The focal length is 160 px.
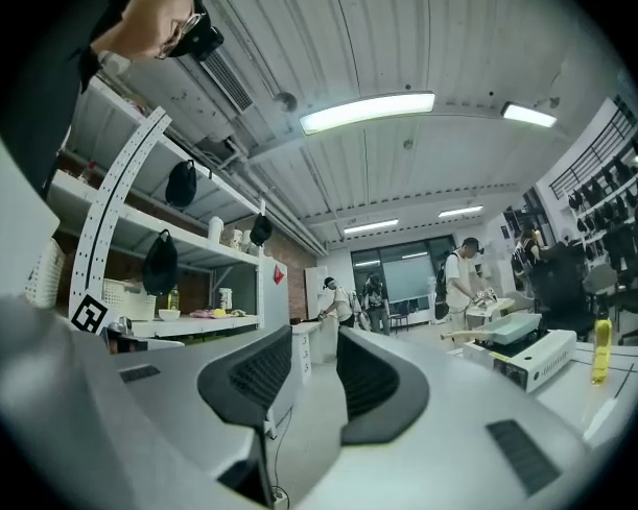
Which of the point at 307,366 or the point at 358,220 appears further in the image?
the point at 358,220

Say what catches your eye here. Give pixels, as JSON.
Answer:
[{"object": "pan", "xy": [516, 328]}]

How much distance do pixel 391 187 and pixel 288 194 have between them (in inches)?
75.76

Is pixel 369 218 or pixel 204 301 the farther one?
pixel 369 218

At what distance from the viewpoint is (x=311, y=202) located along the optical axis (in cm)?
306.1

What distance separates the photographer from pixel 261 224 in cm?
118.4

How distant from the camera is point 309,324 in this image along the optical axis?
2353mm

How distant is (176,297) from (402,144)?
279.9cm

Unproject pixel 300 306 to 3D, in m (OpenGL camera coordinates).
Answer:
(-0.431, -1.178, -3.500)

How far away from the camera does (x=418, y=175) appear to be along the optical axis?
236.7 cm

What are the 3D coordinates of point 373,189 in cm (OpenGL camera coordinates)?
(101.9, 123.4, -274.2)

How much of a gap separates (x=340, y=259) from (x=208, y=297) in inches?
157.38

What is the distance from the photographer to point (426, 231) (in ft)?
14.19

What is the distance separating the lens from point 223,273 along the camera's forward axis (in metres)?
1.30

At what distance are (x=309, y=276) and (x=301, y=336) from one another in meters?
2.10

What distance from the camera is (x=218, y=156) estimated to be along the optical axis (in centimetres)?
154.1

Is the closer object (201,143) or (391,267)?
(201,143)

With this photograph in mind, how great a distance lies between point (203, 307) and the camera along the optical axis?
1.23 metres
